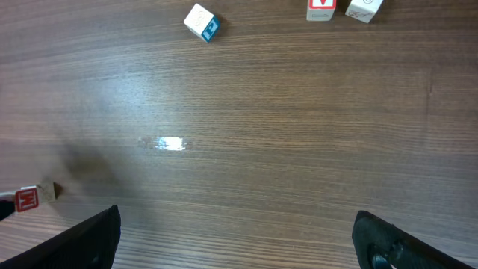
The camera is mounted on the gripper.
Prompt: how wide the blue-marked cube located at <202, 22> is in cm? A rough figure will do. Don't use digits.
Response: Four centimetres.

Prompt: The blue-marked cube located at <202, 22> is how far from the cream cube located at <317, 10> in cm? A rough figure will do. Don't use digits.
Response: Fourteen centimetres.

